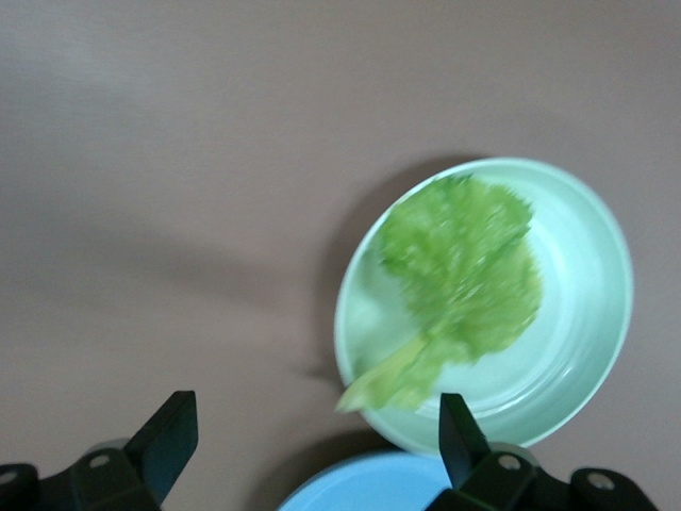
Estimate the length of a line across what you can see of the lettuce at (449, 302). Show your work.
Actual span ≈ 14.5 cm
Endpoints: (429, 396), (477, 180)
Apparent span = √((477 − 429)² + (396 − 180)²) = 221 px
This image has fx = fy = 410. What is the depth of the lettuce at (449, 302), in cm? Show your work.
Distance from the camera = focal length × actual span / apparent span = 410 × 14.5 / 221 = 26.9 cm
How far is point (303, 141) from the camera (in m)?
0.25
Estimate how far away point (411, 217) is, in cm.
24.3
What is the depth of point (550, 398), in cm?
29.2
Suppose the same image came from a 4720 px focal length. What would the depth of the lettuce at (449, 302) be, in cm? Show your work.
Distance from the camera = focal length × actual span / apparent span = 4720 × 14.5 / 221 = 309.7 cm
